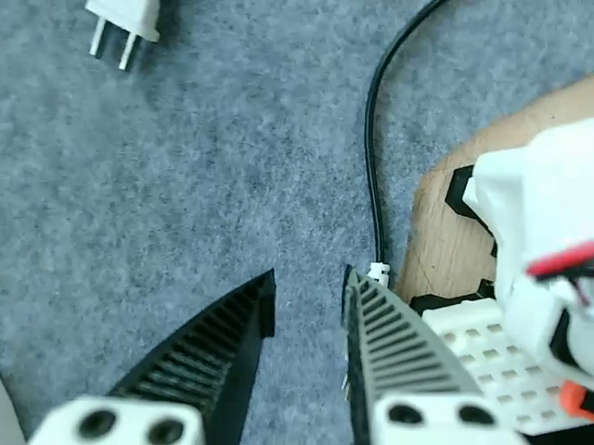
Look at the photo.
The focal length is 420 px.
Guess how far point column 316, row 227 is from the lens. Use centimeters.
16.6 centimeters
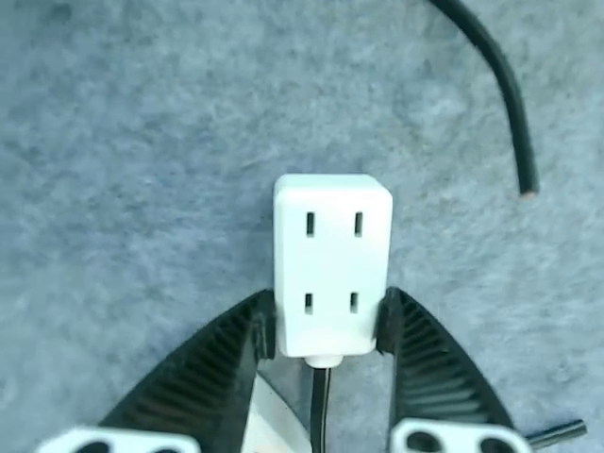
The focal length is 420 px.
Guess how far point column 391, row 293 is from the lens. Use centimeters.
11.6 centimeters
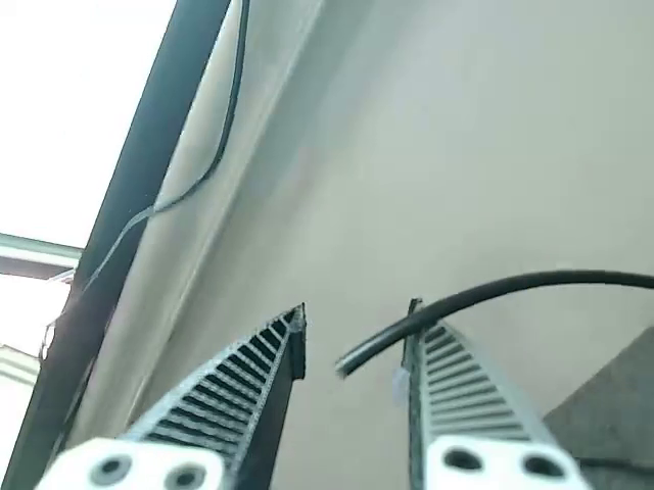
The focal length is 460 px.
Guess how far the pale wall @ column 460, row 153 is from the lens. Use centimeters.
24.0 centimeters
